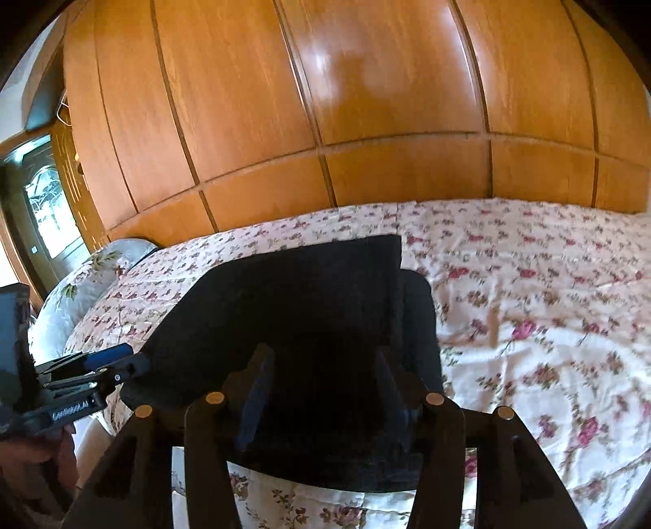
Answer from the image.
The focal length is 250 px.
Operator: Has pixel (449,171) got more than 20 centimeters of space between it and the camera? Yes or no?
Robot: Yes
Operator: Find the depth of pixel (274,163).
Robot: Approximately 57 centimeters
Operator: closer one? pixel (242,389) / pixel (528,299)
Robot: Pixel (242,389)
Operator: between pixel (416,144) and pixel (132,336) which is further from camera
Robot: Pixel (416,144)
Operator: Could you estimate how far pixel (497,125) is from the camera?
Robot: Approximately 37 centimeters
